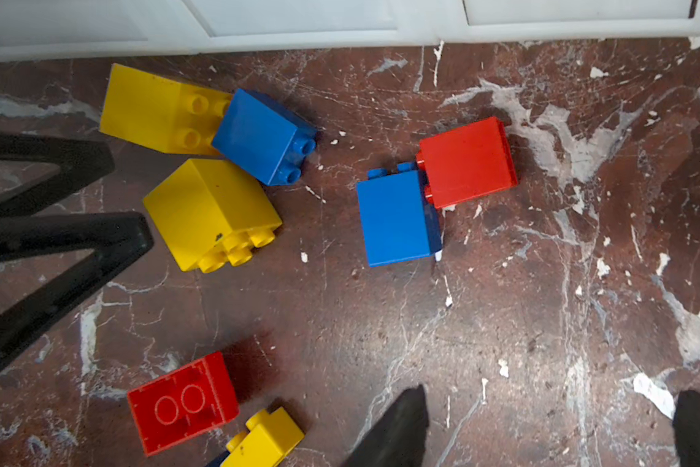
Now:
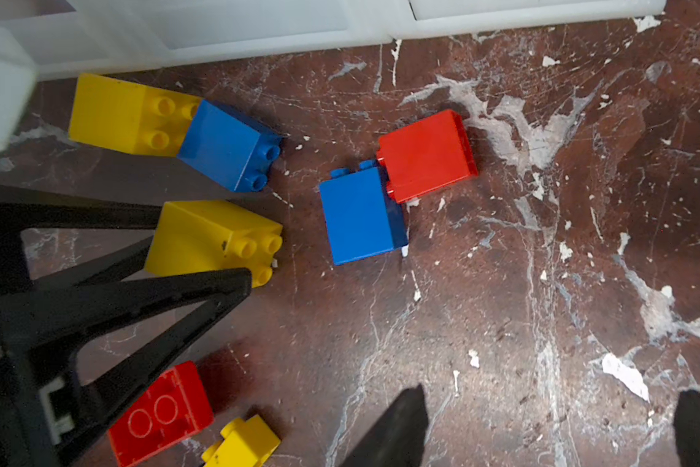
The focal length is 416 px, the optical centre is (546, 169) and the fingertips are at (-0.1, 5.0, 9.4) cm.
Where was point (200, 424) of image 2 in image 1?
[227, 415]
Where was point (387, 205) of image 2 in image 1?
[424, 209]
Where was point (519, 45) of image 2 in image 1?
[567, 54]
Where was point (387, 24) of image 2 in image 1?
[437, 27]
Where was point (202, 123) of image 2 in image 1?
[236, 113]
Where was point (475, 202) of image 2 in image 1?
[513, 211]
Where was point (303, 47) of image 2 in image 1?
[346, 43]
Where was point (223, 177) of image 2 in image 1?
[256, 169]
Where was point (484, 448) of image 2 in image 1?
[509, 457]
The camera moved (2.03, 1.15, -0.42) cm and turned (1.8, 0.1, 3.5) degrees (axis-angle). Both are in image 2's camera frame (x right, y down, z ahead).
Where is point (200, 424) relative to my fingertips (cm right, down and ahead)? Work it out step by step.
Same point in image 1: (227, 415)
Lens distortion: small
Without the rotation = (227, 415) rotated by (-1.8, -0.1, -3.5) degrees = (236, 453)
Shift in x = 236 - 200 = 36 px
Pixels from centre = 236 - 546 = -310 px
Depth = (focal length · move right - pixels from centre · move ahead) / shift = (416 · 2.03 - (-310) · (-0.42)) / 36 = (844.48 - 130.2) / 36 = 714.28 / 36 = 19.8 cm
Right of the camera ≈ -16.5 cm
Down from the camera ≈ 11.4 cm
From the fingertips = (right, down, depth) - fingertips = (-16.5, 11.4, 19.8) - (-0.1, 5.0, 9.4) = (-16.4, 6.4, 10.4) cm
If I closed now, would that point be between the fingertips? no
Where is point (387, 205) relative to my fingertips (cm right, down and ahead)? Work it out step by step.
Same point in image 1: (424, 209)
Lens distortion: small
Without the rotation = (424, 209) rotated by (-1.8, -0.1, -3.5) degrees = (426, 230)
Shift in x = 426 - 387 = 39 px
Pixels from centre = 426 - 546 = -120 px
Depth = (focal length · move right - pixels from centre · move ahead) / shift = (416 · 2.03 - (-120) · (-0.42)) / 39 = (844.48 - 50.4) / 39 = 794.08 / 39 = 20.4 cm
Right of the camera = (x - centre x) · depth / focal length = (387 - 546) · 20.4 / 416 = -7.8 cm
Down from the camera = (y - centre y) · depth / focal length = (205 - 169) · 20.4 / 416 = 1.8 cm
From the fingertips = (right, down, depth) - fingertips = (-7.8, 1.8, 20.4) - (-0.1, 5.0, 9.4) = (-7.7, -3.2, 11.0) cm
If I closed now, would that point be between the fingertips? no
